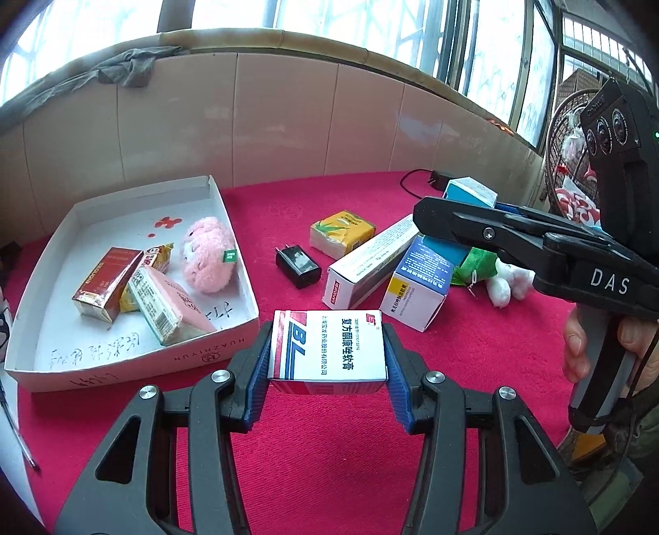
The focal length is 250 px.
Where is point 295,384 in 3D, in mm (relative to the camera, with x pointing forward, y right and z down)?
(96, -13, 47)

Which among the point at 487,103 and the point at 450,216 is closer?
the point at 450,216

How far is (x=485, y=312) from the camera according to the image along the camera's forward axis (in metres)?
0.255

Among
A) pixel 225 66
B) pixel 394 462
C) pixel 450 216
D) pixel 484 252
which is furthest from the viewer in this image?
pixel 225 66

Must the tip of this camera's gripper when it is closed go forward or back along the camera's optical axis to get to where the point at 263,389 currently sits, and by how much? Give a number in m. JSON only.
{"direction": "back", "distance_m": 0.043}

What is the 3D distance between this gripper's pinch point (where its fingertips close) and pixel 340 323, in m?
0.026

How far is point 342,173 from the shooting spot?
0.549m

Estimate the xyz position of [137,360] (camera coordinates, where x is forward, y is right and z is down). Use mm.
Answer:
(122, -122, 59)

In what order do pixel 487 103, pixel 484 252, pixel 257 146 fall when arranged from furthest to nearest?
1. pixel 487 103
2. pixel 257 146
3. pixel 484 252

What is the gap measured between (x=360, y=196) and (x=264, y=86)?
270mm

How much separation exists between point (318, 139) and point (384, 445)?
502 mm

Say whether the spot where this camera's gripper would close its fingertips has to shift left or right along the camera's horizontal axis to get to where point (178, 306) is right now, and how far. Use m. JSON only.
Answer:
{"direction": "left", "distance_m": 0.097}

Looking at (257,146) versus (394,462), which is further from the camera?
(257,146)

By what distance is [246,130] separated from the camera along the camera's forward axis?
37.7 cm

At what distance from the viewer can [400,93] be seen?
483mm

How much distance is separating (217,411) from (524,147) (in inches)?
72.99

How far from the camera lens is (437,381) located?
7.4cm

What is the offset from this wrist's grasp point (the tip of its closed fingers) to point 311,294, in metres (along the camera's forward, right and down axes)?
(0.118, -0.015, -0.011)

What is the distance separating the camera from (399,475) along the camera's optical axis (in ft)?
0.402

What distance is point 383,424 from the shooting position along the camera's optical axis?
153 mm

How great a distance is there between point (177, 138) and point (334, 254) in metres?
0.316

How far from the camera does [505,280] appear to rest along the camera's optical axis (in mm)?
260

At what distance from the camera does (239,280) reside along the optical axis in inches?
8.54

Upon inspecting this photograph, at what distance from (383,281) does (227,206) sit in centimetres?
26.2

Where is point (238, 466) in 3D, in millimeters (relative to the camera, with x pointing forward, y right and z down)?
(117, -55, 123)

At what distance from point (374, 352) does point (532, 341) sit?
264mm
